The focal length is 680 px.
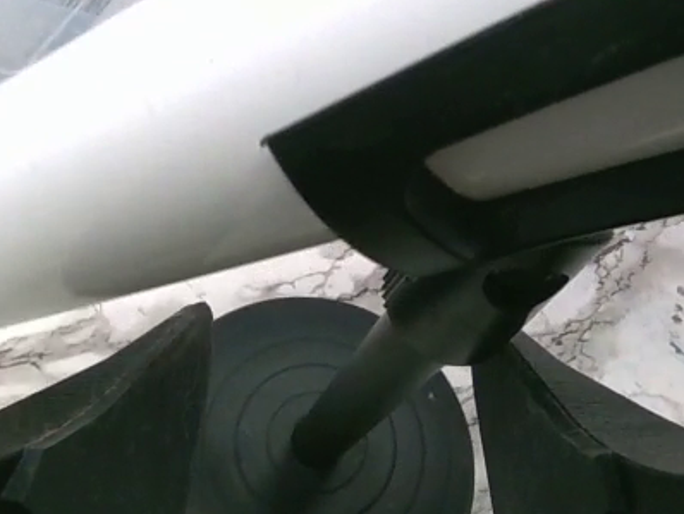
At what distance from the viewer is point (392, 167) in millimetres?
65

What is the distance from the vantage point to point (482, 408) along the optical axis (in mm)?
132

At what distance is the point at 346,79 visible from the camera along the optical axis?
0.207 feet

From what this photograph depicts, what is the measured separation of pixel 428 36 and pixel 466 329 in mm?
57

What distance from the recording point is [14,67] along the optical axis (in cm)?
27.9

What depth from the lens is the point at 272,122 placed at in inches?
2.67

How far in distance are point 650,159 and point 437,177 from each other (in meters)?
0.021

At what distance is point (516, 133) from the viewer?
0.063 m

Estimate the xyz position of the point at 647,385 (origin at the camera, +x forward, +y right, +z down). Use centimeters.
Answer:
(27.9, 12.9, 5.4)

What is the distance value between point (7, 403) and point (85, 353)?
2.9cm

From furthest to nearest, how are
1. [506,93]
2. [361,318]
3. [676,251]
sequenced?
[676,251] > [361,318] > [506,93]

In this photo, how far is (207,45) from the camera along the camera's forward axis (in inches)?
2.74

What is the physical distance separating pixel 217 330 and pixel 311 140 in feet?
0.646

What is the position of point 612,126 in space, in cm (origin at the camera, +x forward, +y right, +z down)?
(6.2, 2.5, -1.2)

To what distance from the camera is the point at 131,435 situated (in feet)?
0.324

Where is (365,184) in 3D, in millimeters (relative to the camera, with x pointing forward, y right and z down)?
(67, 2, -7)

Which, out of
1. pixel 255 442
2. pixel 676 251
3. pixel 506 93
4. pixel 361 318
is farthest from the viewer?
pixel 676 251

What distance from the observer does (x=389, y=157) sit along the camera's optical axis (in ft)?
0.214

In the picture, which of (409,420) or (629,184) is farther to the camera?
(409,420)

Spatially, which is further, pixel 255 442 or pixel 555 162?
pixel 255 442

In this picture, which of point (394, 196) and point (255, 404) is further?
point (255, 404)

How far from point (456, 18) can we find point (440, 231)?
23 mm

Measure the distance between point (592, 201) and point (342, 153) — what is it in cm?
2.7
